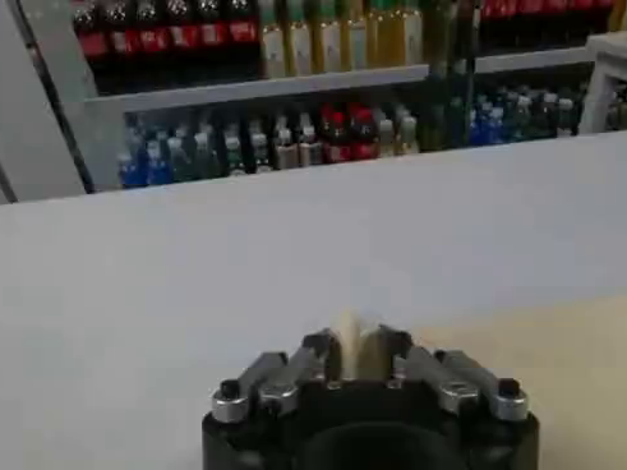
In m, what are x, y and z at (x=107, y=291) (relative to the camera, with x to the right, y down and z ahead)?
(-0.138, 0.038, 0.288)

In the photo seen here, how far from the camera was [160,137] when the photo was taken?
1.25 m

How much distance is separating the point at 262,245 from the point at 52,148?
1.76 meters

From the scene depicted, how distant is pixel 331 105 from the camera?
1.27m

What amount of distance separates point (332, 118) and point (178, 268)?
979 mm

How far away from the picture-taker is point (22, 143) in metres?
1.70

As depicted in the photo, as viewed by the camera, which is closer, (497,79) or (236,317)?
(236,317)

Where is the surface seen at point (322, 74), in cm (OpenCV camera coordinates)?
(2.4, -41.9, 110.8)

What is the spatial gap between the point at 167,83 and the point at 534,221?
101.1cm

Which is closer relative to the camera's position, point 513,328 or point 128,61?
point 513,328

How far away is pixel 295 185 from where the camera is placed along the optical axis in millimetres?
399

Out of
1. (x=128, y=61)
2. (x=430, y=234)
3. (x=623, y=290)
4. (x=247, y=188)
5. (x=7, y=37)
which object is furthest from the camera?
(x=7, y=37)

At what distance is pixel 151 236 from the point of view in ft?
1.12

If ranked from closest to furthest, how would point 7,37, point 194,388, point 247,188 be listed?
1. point 194,388
2. point 247,188
3. point 7,37

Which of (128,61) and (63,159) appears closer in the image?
(128,61)

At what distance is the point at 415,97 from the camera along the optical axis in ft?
4.10

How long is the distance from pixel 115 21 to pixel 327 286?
1.04 m

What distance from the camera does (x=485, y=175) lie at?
387mm

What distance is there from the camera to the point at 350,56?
1.11 meters

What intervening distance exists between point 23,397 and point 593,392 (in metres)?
0.28

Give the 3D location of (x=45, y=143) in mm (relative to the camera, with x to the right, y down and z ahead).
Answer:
(-1064, -362, 1712)

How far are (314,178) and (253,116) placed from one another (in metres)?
1.00

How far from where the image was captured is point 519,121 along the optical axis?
1.22 metres
